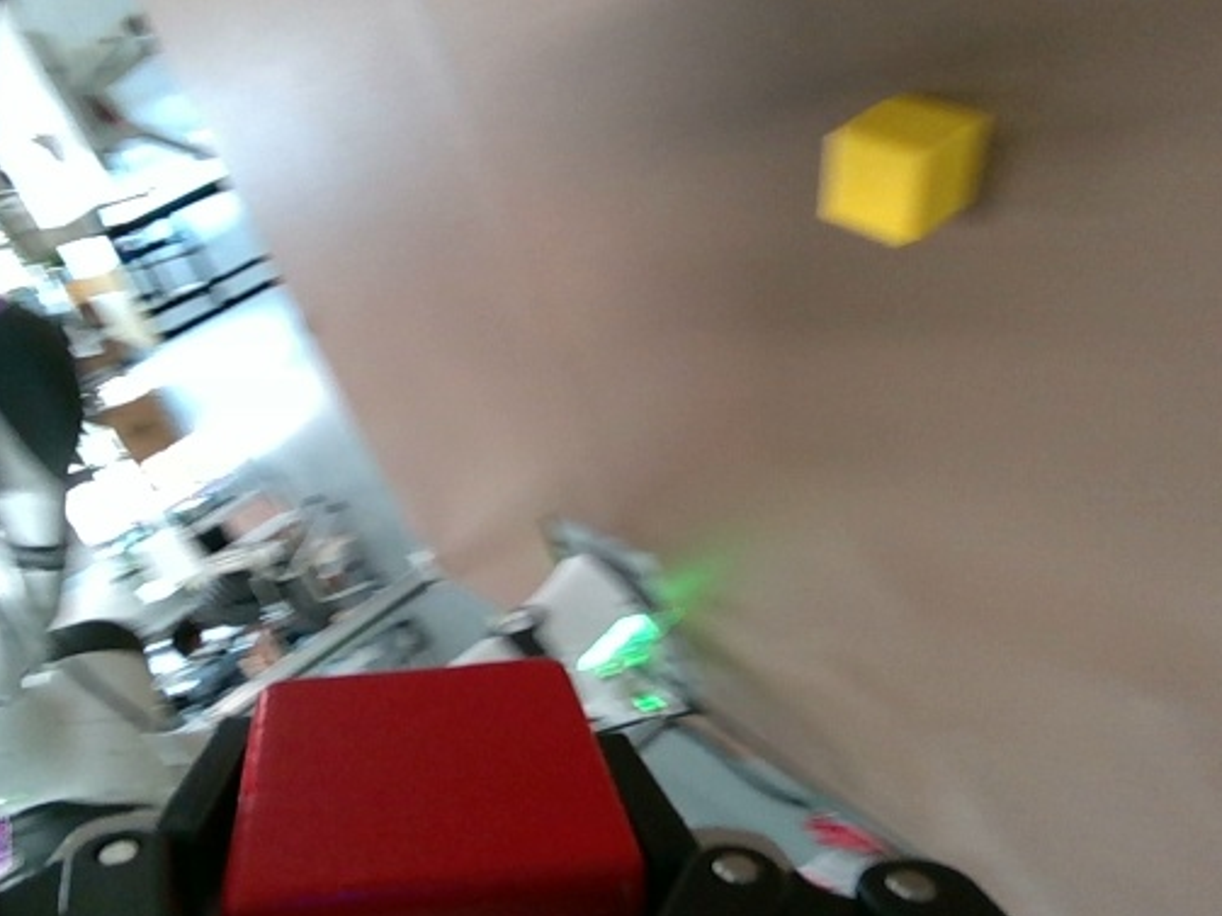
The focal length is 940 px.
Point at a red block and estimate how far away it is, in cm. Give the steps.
Location: (436, 851)
Edges: (234, 834), (630, 834)
Size in pixels = 630 - 234 = 396 px
Actual size ~ 5.1 cm
Depth = focal length * actual size / size in pixels = 940 * 5.1 / 396 = 12.1 cm
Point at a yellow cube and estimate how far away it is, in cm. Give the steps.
Location: (907, 164)
Edges: (824, 153), (976, 184)
Size in pixels = sqrt((976 - 824)**2 + (184 - 153)**2) = 155 px
Actual size ~ 7.4 cm
Depth = focal length * actual size / size in pixels = 940 * 7.4 / 155 = 44.9 cm
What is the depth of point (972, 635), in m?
0.637
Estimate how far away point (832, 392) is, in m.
0.624
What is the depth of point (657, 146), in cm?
63.8
